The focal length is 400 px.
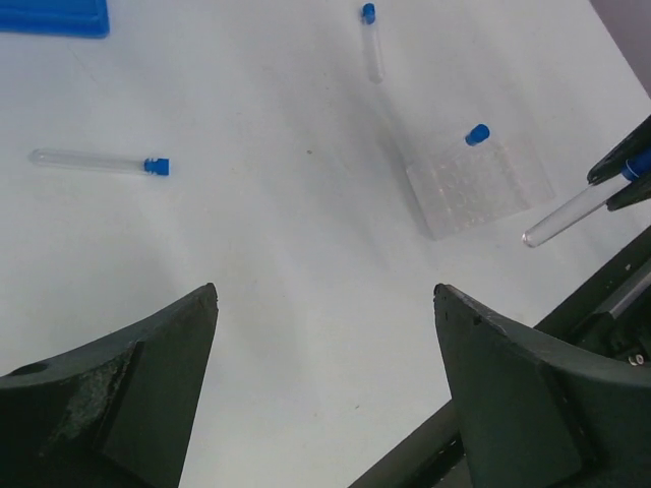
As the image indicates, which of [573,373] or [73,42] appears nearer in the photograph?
[573,373]

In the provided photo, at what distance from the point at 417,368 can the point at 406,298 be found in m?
0.060

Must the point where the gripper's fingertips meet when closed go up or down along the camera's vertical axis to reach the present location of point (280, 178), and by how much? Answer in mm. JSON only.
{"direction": "up", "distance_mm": 76}

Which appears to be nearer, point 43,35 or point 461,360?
point 461,360

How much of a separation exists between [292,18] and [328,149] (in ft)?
0.456

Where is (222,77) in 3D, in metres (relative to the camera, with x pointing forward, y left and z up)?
(0.340, 0.092, 0.146)

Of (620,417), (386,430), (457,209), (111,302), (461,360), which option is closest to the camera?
(620,417)

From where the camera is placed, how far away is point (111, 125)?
0.298 metres

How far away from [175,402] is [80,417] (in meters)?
0.043

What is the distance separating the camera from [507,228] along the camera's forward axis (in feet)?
1.342

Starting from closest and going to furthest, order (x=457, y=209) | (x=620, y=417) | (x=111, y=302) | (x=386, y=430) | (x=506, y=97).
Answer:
(x=620, y=417), (x=111, y=302), (x=386, y=430), (x=457, y=209), (x=506, y=97)

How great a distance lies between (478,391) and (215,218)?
247 mm

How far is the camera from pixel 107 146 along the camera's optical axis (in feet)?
0.963

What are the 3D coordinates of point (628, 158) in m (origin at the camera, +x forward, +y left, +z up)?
(0.200, -0.152, 0.045)

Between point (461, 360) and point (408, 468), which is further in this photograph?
point (408, 468)

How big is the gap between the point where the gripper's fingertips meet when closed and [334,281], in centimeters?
18.1

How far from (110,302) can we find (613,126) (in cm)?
61.1

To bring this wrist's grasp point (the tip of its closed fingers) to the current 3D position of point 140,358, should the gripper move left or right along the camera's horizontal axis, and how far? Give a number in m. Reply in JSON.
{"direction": "left", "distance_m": 0.041}

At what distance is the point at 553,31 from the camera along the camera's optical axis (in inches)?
20.57

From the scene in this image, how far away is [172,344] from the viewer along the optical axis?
0.107m

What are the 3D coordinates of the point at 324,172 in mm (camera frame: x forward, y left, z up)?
(352, 4, 66)

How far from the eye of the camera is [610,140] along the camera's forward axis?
507mm

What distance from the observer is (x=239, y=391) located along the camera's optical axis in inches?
11.19

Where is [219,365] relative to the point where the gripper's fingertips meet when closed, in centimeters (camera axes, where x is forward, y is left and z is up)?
(13.4, 7.7, -6.7)

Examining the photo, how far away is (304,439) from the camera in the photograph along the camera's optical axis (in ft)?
0.957

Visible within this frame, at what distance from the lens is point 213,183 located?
315 mm

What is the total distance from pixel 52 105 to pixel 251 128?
0.477ft
